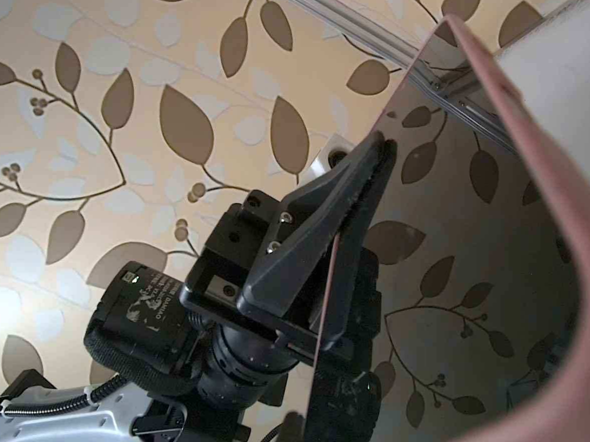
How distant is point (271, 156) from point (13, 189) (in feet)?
1.602

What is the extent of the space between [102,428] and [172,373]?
0.112 meters

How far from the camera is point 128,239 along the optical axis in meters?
0.707

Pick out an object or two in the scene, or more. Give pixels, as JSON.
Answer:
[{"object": "glossy screen", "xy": [481, 284]}]

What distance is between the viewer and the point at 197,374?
9.47 inches

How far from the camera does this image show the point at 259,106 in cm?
72.6

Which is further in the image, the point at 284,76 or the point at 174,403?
the point at 284,76

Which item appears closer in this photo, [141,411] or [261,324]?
[261,324]

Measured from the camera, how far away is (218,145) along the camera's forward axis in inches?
28.37

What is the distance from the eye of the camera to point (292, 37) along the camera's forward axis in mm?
731

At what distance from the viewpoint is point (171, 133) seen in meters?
0.713

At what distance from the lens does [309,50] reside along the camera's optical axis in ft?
2.408

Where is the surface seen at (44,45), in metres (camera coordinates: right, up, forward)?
(-0.466, 0.307, 0.693)

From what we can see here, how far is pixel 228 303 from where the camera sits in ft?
0.595

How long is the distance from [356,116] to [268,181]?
0.236 m

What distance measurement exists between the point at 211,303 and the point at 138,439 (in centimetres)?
17.3

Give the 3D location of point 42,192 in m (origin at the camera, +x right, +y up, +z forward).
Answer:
(-0.478, 0.049, 0.694)

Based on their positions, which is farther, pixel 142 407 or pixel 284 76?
pixel 284 76
